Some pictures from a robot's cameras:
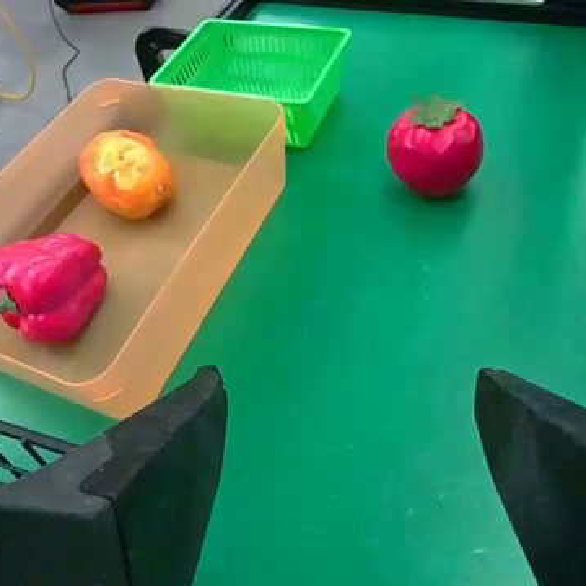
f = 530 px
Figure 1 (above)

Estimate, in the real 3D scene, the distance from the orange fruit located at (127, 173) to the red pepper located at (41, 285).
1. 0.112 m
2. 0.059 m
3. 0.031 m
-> 1
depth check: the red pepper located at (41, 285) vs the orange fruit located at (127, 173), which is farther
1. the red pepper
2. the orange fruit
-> 2
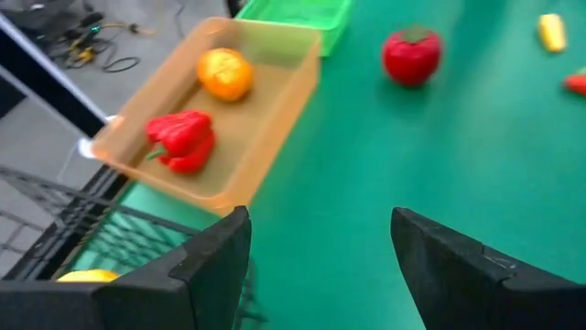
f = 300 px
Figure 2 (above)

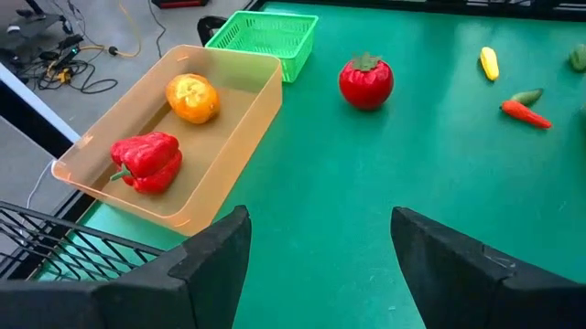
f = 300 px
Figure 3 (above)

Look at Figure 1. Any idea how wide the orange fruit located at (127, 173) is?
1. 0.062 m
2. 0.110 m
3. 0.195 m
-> 1
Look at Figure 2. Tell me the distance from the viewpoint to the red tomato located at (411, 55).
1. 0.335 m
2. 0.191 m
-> 1
